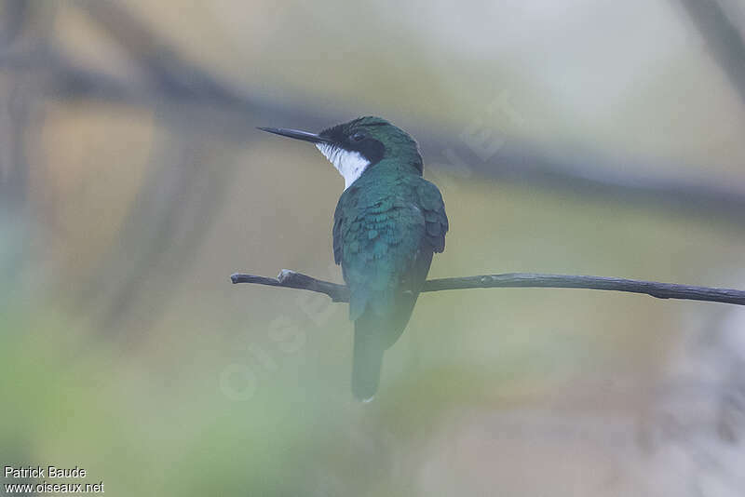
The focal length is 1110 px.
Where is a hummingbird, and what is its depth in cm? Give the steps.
Location: (379, 234)
Endpoints: (373, 116), (373, 396)
Span in the image = 396 - 116 = 280 px
True span ≈ 7.8 cm
Distance from the camera = focal length × true span / span in the image = 1110 × 7.8 / 280 = 30.9 cm
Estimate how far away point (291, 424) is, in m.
0.280
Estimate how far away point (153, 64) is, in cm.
34.0
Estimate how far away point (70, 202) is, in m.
0.340
